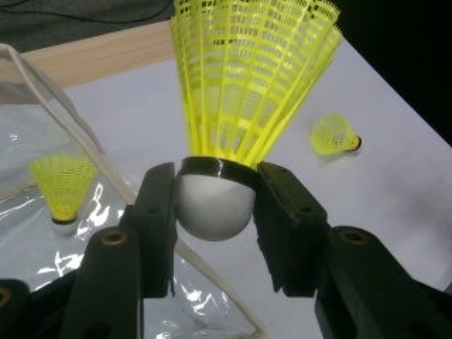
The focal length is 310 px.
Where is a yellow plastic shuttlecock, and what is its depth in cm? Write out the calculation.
Pixel: (335, 137)
Edge pixels: (336, 113), (336, 151)
Apparent size = 151 - 113 = 38 px
True size ≈ 5.8 cm
Depth = focal length × true size / apparent size = 310 × 5.8 / 38 = 47.3 cm
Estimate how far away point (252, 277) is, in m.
0.368
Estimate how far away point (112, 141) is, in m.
0.407
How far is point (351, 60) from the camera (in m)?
0.597
